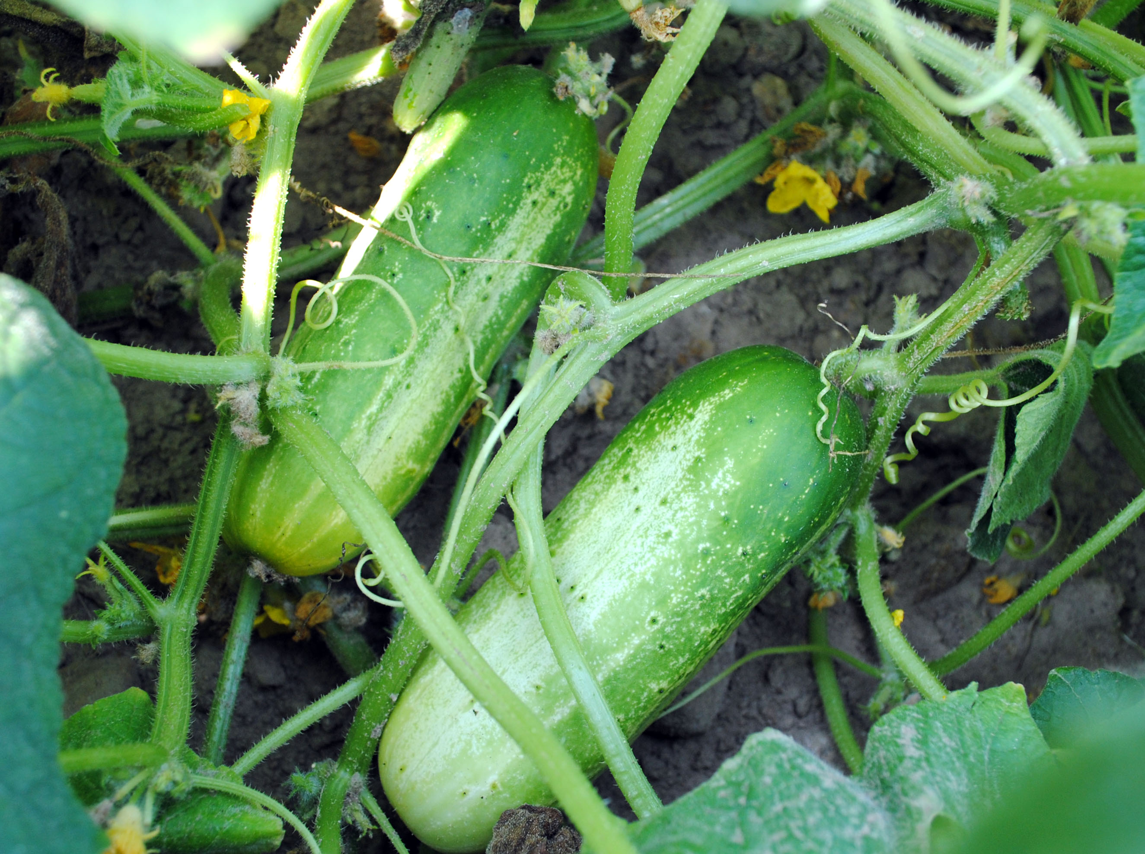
the green cucumber seen at x=420, y=398 span	14 cm.
the green cucumber seen at x=420, y=398 width, estimated	4 cm.
distance from the green cucumber seen at x=420, y=398 to the hairy stem seen at x=190, y=597	7 cm.
